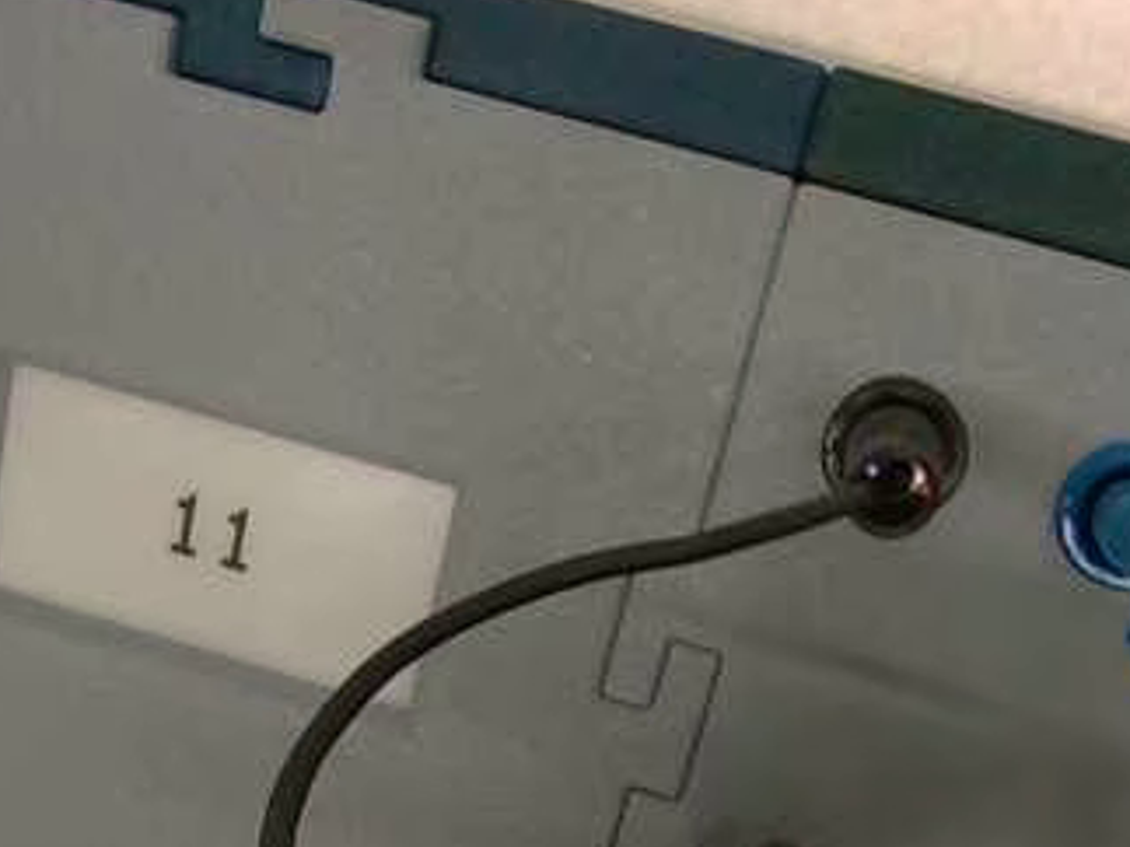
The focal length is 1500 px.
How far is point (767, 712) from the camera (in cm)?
15.2
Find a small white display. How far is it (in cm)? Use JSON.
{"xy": [187, 526], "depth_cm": 15.8}
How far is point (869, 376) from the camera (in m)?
0.142
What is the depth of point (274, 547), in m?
0.157
